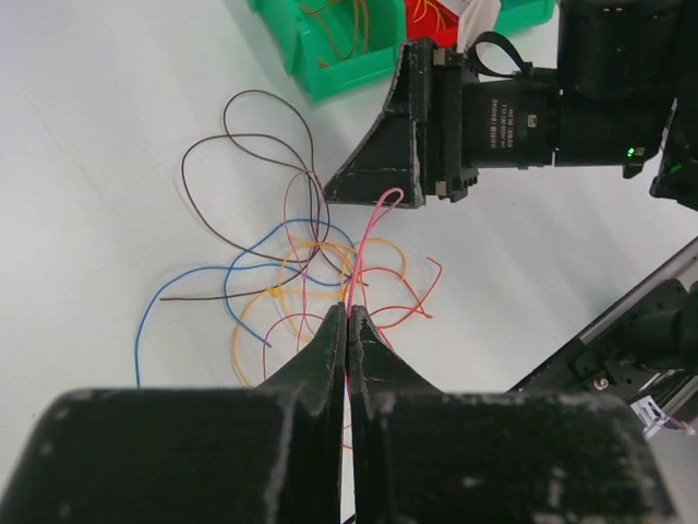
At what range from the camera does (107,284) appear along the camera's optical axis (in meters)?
0.38

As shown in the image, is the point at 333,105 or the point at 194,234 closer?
the point at 194,234

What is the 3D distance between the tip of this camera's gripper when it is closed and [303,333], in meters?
0.27

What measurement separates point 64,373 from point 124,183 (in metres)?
0.18

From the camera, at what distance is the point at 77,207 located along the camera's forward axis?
0.39m

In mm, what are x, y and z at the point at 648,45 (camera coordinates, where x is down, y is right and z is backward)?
(-104, 140, -199)

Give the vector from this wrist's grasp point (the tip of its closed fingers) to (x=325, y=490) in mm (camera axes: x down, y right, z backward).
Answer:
(16, -2, 85)

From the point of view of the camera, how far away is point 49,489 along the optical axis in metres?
0.03

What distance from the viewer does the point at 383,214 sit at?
460mm

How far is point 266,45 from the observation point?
483 millimetres

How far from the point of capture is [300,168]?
1.487 ft

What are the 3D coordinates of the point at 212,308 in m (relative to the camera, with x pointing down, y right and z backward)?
(0.040, -0.131, -0.395)

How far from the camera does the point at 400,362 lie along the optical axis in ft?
0.31

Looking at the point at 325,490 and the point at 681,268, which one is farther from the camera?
the point at 681,268

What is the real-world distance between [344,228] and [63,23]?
0.35 m

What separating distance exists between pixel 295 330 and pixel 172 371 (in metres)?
0.11

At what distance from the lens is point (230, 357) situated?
1.272 ft

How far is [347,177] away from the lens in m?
0.31

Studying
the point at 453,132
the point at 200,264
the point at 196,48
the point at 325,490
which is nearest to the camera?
the point at 325,490

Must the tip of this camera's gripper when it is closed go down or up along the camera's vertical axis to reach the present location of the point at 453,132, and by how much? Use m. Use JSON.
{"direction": "up", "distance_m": 0.101}

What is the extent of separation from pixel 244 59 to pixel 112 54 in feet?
0.44

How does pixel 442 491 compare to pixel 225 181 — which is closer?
pixel 442 491

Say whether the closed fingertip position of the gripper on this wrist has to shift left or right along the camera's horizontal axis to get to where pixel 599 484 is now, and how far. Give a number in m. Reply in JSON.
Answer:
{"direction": "right", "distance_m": 0.020}

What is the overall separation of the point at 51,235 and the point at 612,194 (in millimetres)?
637

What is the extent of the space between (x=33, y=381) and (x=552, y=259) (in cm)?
53.2

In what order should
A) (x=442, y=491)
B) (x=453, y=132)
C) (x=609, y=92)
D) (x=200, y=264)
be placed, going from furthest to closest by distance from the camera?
(x=200, y=264) → (x=453, y=132) → (x=609, y=92) → (x=442, y=491)

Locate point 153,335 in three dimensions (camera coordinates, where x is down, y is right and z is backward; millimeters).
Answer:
(62, -177, -377)
